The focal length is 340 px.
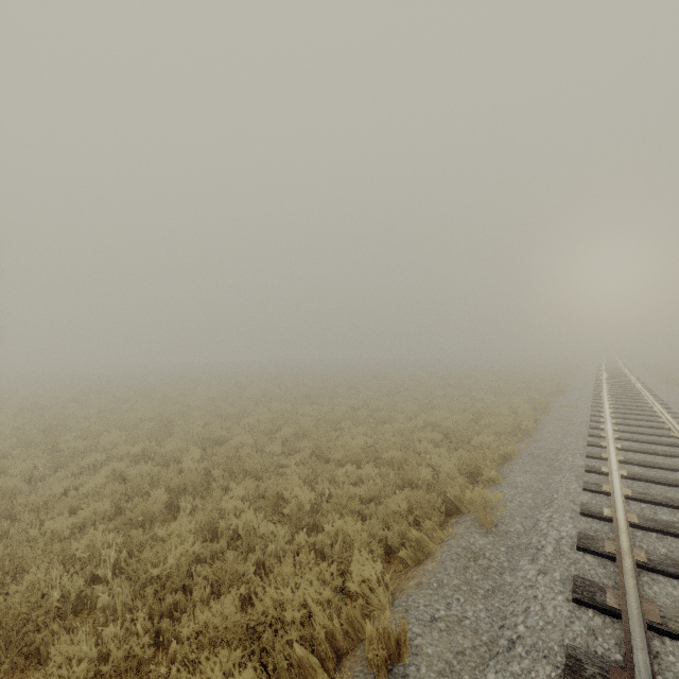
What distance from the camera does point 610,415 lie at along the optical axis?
39.0 ft

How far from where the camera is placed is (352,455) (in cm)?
835

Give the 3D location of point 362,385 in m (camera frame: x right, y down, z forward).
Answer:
(1.58, 3.19, 23.48)

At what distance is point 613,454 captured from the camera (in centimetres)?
724

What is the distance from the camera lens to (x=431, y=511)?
5797 mm

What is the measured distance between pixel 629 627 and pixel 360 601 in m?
2.44

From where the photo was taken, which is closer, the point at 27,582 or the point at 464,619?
the point at 464,619

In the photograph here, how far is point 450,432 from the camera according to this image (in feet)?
36.0

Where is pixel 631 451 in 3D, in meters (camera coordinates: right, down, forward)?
(6.97, 2.67, 8.09)

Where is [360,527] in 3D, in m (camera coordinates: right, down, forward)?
(0.32, 2.87, 5.17)

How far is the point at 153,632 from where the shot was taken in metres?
3.79

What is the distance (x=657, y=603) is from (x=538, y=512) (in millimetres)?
2215

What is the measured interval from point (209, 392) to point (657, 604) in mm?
21432

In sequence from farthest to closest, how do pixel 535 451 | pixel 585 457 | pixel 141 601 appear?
pixel 535 451 > pixel 585 457 > pixel 141 601

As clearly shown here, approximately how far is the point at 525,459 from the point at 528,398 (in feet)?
31.6

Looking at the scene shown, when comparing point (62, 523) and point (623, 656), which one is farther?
point (62, 523)

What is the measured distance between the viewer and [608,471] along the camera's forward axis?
22.1 ft

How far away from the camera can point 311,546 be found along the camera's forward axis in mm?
5340

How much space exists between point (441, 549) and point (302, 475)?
143 inches

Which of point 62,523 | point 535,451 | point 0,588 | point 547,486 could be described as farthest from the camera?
point 535,451

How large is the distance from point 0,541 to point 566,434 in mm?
13178

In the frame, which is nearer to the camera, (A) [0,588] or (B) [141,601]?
(B) [141,601]

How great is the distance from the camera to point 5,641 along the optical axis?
11.8ft
